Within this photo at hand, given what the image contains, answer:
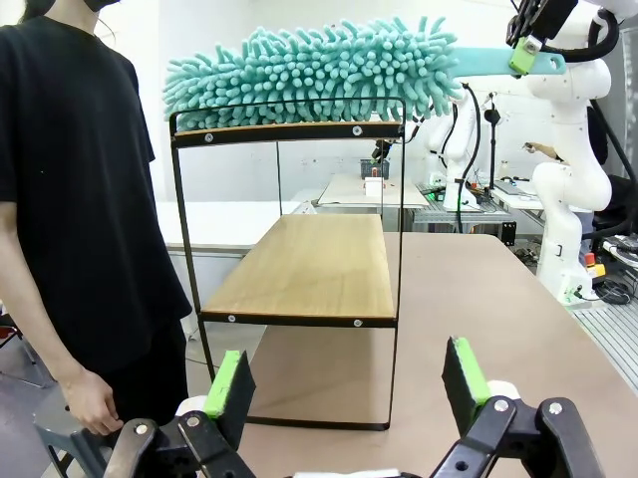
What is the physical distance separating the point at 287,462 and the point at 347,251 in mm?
289

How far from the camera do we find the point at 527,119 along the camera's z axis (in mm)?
3055

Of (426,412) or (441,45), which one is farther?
(426,412)

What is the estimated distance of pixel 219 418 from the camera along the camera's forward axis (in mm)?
101

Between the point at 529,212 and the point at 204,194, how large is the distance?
2122 millimetres

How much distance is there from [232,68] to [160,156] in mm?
1716

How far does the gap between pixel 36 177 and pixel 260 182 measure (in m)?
3.240

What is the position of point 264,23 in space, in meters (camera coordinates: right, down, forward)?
(-0.536, -2.152, 3.025)

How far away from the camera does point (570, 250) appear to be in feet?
2.761

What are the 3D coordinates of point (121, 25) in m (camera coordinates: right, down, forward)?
(-1.098, -1.213, 1.513)

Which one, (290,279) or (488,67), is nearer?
(488,67)

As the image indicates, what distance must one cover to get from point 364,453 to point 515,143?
3.603 m

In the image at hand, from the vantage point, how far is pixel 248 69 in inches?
11.62

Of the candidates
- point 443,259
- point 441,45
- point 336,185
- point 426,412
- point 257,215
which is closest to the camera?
point 441,45

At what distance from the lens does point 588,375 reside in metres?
0.418

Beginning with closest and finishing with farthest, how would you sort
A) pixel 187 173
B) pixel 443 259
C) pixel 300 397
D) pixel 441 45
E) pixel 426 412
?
pixel 441 45
pixel 426 412
pixel 300 397
pixel 443 259
pixel 187 173

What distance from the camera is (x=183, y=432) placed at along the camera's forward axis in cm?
8.9

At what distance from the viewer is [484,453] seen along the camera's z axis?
70 mm

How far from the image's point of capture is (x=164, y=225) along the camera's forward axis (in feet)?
4.325

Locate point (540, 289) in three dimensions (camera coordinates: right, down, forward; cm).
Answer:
(49.7, 10.0, 70.4)

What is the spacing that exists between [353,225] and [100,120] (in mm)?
461

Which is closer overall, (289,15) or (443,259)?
(443,259)

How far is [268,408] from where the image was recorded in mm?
430
